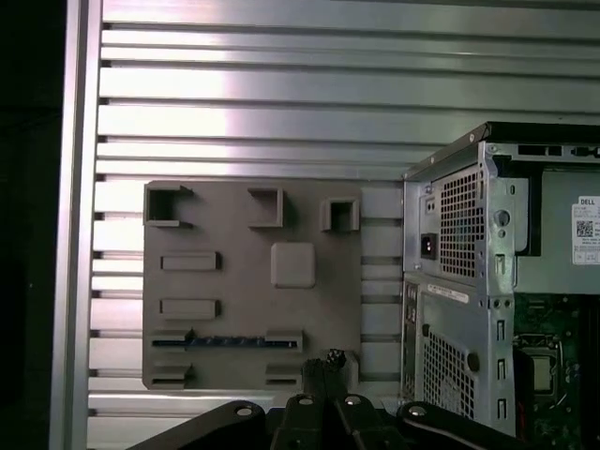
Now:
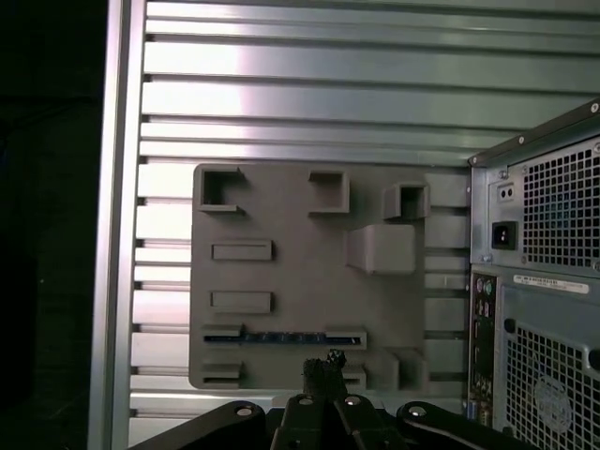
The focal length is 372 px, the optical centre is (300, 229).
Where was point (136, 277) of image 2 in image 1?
[94, 287]
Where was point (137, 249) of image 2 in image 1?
[94, 261]
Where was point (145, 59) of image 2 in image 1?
[101, 84]
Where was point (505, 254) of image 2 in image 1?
[429, 263]
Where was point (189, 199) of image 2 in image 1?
[141, 214]
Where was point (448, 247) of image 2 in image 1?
[385, 256]
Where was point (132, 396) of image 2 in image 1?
[90, 396]
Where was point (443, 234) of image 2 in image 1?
[380, 244]
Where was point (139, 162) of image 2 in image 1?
[95, 180]
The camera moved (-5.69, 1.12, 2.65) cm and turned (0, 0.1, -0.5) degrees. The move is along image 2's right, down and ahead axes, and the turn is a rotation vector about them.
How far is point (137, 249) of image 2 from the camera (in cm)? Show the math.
Match in image 1: (94, 261)
Lens distortion: small
Without the rotation = (94, 261) rotated by (0, -0.1, 0.5) degrees = (93, 259)
Shift in x = 93 - 137 = -44 px
Pixels from centre = 93 - 300 = -207 px
Depth = (focal length × move right - pixels from centre × move ahead) / shift = (372 × (-5.69) - (-207) × 2.65) / (-44) = (-2116.68 - (-548.55)) / (-44) = -1568.13 / (-44) = 35.6 cm
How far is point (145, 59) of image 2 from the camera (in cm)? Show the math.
Match in image 1: (101, 84)
Lens distortion: small
Without the rotation = (101, 84) rotated by (0, -0.1, 0.5) degrees = (101, 82)
Shift in x = 101 - 145 = -44 px
Pixels from centre = 101 - 300 = -199 px
Depth = (focal length × move right - pixels from centre × move ahead) / shift = (372 × (-5.69) - (-199) × 2.65) / (-44) = (-2116.68 - (-527.35)) / (-44) = -1589.33 / (-44) = 36.1 cm
